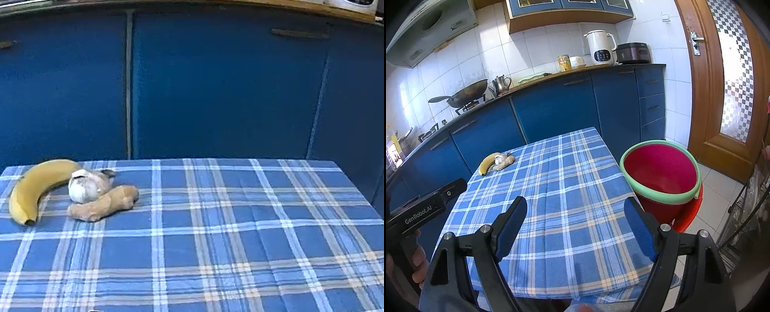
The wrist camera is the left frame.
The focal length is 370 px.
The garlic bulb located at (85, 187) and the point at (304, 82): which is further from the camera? In terms of distance to the camera, between the garlic bulb located at (85, 187) and the point at (304, 82) the larger belongs to the point at (304, 82).
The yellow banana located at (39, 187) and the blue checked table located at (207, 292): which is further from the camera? In terms of distance to the camera, between the yellow banana located at (39, 187) and the blue checked table located at (207, 292) the larger belongs to the yellow banana.
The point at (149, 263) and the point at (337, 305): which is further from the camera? In terms of distance to the camera, between the point at (149, 263) and the point at (337, 305) the larger belongs to the point at (149, 263).
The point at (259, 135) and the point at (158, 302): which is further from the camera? In terms of distance to the camera, between the point at (259, 135) and the point at (158, 302) the larger belongs to the point at (259, 135).
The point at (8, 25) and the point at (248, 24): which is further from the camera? In terms of distance to the camera, between the point at (8, 25) and the point at (248, 24) the larger belongs to the point at (248, 24).
